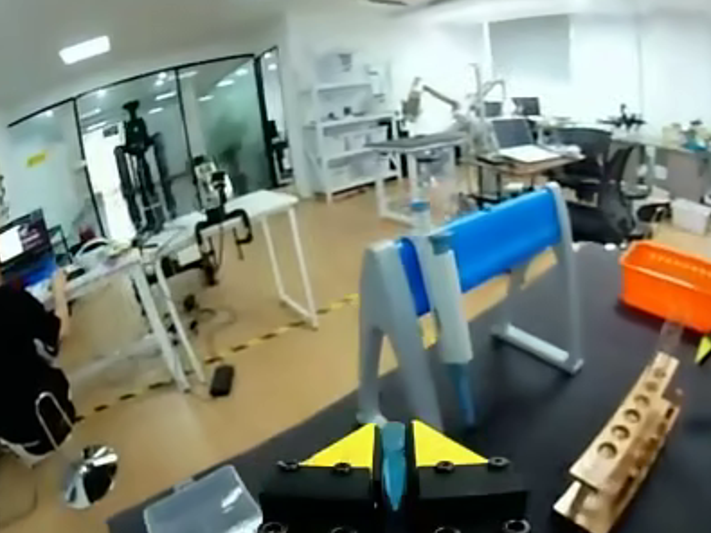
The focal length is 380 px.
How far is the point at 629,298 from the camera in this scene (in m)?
0.610

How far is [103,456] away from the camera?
4.308 ft

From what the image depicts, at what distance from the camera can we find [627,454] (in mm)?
274

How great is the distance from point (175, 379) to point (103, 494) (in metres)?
0.721

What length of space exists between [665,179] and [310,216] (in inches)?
150.60

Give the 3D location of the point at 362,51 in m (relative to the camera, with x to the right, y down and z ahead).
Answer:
(0.037, -2.888, 4.562)

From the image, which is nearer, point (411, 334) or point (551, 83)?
point (411, 334)

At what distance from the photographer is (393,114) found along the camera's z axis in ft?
16.083

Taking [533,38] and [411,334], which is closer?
[411,334]

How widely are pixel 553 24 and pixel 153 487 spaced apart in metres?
6.538

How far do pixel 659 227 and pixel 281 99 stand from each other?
475.6cm

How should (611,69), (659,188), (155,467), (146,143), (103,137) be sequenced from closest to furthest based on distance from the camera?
(155,467)
(146,143)
(659,188)
(611,69)
(103,137)

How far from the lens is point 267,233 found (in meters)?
2.349

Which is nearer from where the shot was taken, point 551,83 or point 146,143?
point 146,143

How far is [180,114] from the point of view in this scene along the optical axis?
4.850 meters

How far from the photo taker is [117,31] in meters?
2.987

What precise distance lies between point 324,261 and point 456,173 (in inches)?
98.88

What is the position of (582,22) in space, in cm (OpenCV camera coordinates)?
(307.3, -353.3, 388.7)

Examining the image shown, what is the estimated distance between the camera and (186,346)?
176.9 cm

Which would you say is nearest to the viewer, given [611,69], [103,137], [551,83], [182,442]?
[182,442]

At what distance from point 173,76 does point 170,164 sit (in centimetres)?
131.6

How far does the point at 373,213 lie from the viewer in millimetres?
3917

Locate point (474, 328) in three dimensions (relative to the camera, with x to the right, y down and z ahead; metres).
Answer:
(0.207, 0.108, 0.640)
